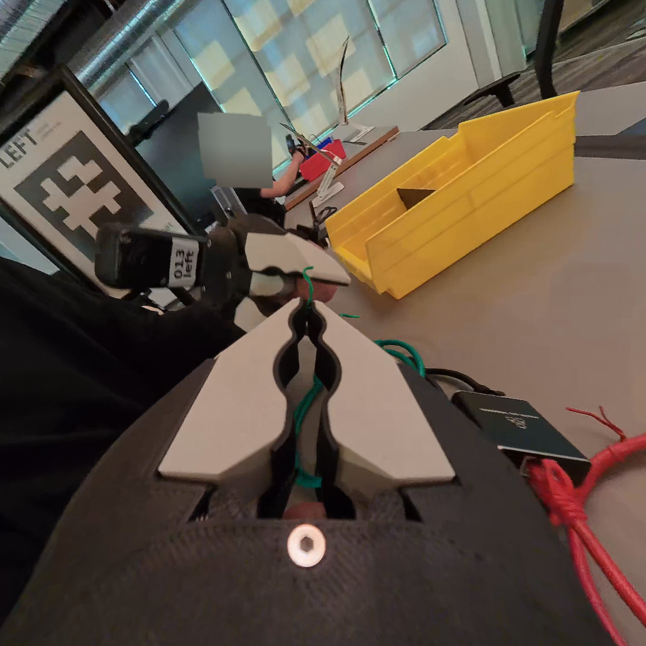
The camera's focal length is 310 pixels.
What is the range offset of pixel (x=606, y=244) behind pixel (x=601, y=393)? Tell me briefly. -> Just about 0.098m.
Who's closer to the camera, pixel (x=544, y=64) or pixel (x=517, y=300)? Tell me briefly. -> I'd say pixel (x=517, y=300).
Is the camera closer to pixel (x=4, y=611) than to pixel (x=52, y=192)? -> Yes.
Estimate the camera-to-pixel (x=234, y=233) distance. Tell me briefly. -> 0.244m from the camera.
